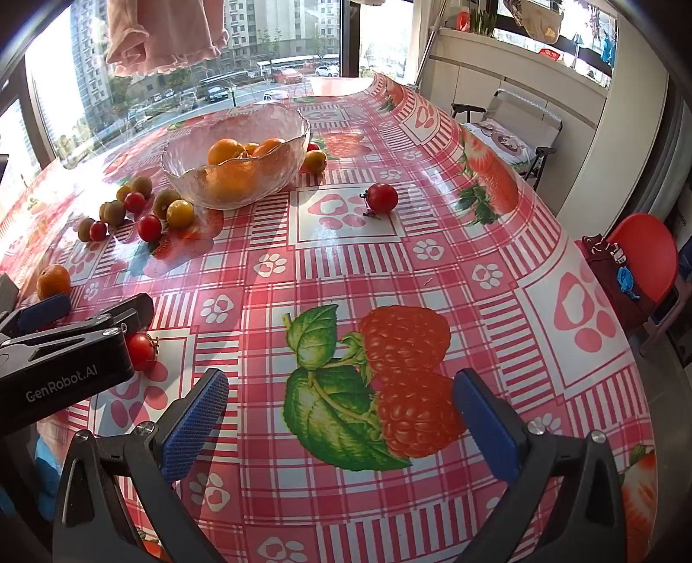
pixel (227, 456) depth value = 3.6 inches.
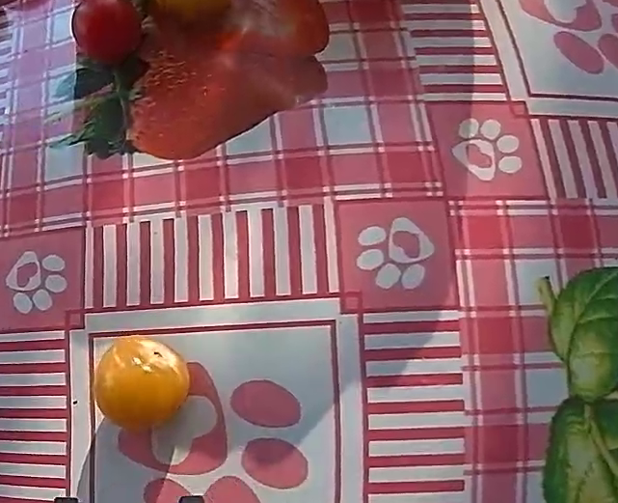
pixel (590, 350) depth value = 5.6 inches.
